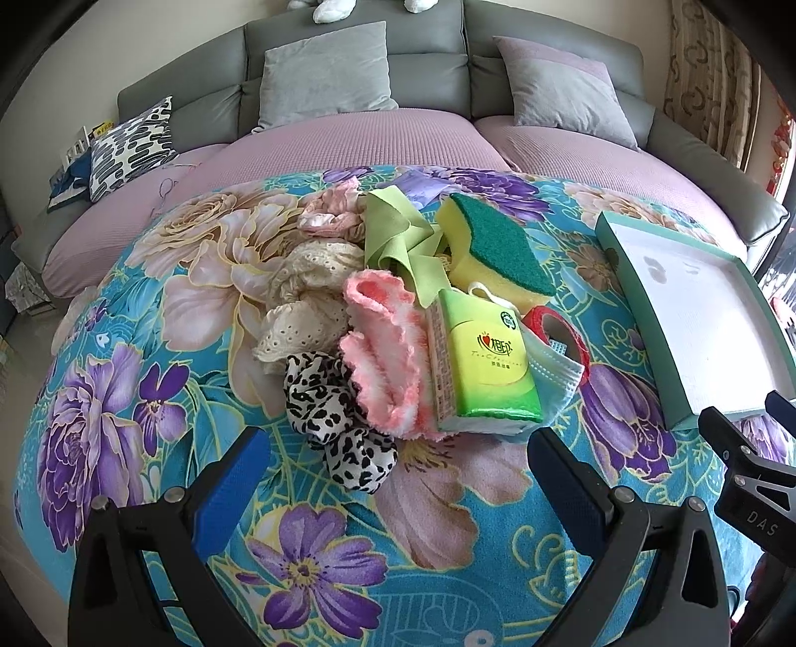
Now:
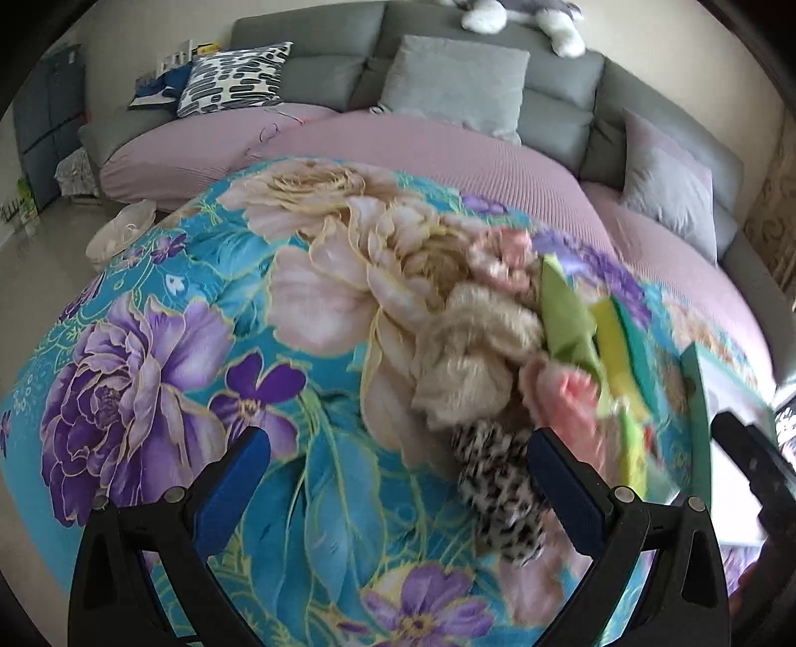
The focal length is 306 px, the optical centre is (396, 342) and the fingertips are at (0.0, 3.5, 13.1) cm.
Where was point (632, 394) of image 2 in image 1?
[487, 276]
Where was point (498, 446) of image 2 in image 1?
[310, 369]
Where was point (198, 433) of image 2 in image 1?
[128, 439]
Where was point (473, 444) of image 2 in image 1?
[287, 374]
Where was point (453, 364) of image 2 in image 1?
[273, 312]
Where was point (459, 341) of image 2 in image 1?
[286, 293]
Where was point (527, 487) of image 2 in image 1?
[337, 401]
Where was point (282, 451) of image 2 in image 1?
[177, 431]
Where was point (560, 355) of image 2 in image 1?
[371, 265]
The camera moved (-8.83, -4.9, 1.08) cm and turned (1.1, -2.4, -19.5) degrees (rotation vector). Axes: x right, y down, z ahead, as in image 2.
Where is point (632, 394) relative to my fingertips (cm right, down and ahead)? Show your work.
In image 1: (487, 276)
Lens distortion: too large to triangulate
Estimated depth ≈ 15.6 cm
Right of the camera ≈ 15.6 cm
Down from the camera ≈ 3.4 cm
From the fingertips = (right, down, depth) − fingertips = (15.6, 3.4, 15.6) − (0.0, 3.5, 13.1) = (15.6, -0.1, 2.5) cm
Would the fingertips close on that exact spot? no
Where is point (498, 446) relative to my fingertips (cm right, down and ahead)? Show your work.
In image 1: (310, 369)
Lens distortion: small
Corrected for the turn = (310, 369) rotated by (-1.1, 2.4, 19.5) degrees = (318, 347)
Disparity in x = 318 − 498 = -180 px
Pixels from centre = 318 − 396 = -78 px
Depth = (focal length × move right − pixels from centre × move ahead) / disparity = (306 × (-8.83) − (-78) × 1.08) / (-180) = (-2701.98 − (-84.24)) / (-180) = -2617.74 / (-180) = 14.5 cm
Right of the camera ≈ 5.3 cm
Down from the camera ≈ 5.4 cm
From the fingertips = (right, down, depth) − fingertips = (5.3, 5.4, 14.5) − (0.0, 3.5, 13.1) = (5.3, 1.9, 1.4) cm
Would the fingertips close on that exact spot? no
